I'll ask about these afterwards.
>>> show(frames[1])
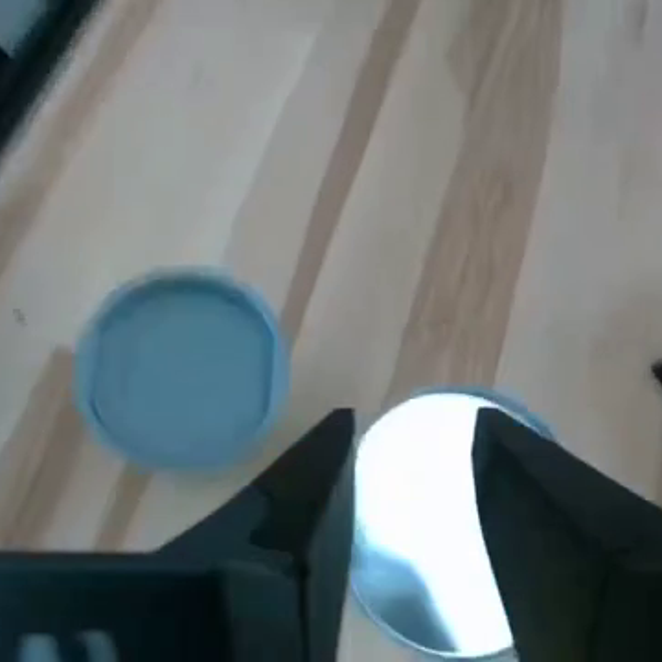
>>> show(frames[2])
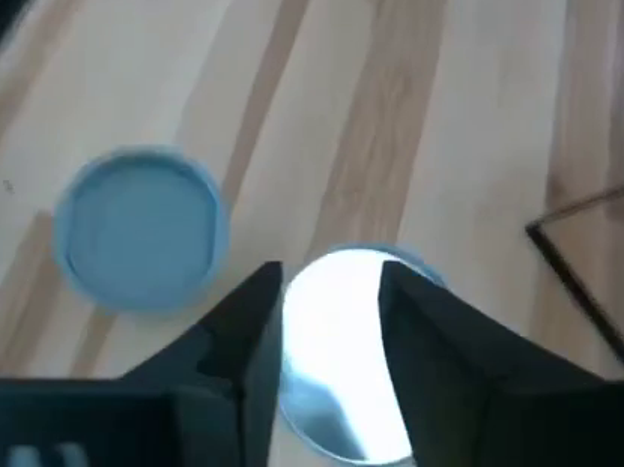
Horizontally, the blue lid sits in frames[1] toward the left.
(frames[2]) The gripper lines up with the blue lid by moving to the left.
